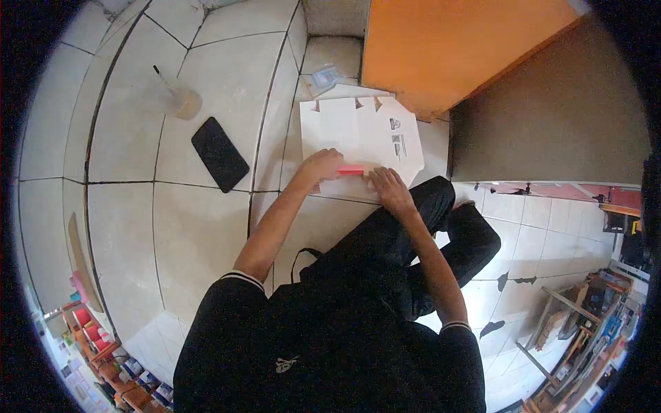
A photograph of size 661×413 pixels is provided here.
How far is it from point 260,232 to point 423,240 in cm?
34.2

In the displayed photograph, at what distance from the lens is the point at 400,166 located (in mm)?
576

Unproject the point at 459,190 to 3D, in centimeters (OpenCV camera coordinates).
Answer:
(76.0, -10.9, 112.5)

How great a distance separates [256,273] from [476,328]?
163.1 centimetres

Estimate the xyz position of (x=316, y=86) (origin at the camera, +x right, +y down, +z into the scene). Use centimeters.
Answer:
(-5.7, -38.6, 59.2)

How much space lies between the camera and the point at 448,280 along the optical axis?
14.81 inches

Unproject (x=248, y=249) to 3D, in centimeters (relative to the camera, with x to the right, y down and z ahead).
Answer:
(-15.3, 7.3, 34.5)

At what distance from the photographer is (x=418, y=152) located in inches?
22.56

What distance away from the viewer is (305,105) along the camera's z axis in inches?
23.25

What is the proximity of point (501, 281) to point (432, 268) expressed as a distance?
1.215 metres

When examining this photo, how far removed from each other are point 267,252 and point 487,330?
173.0 centimetres

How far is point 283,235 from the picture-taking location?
376 mm

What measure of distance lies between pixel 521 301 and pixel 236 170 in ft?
6.823

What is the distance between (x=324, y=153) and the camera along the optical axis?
471mm

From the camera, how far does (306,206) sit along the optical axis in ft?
1.995

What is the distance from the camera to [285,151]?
2.030 feet

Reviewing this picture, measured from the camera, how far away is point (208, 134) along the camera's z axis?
386 mm

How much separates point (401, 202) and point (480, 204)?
89.9 centimetres
